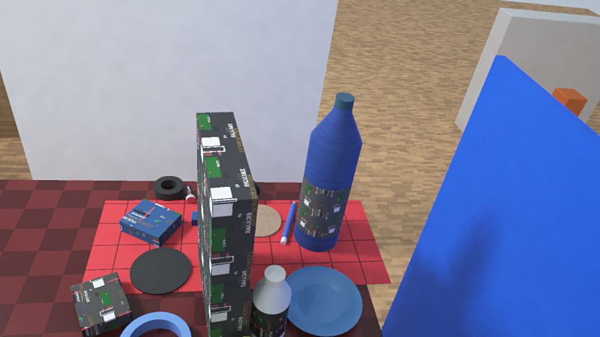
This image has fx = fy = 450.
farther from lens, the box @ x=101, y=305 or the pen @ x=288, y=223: the pen
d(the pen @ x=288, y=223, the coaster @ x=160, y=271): 10.2 in
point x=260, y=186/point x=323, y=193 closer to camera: point x=323, y=193
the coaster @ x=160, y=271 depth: 30.1 in
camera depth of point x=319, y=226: 31.9 in
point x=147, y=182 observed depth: 37.4 in
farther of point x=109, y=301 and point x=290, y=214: point x=290, y=214
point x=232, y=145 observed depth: 22.8 in
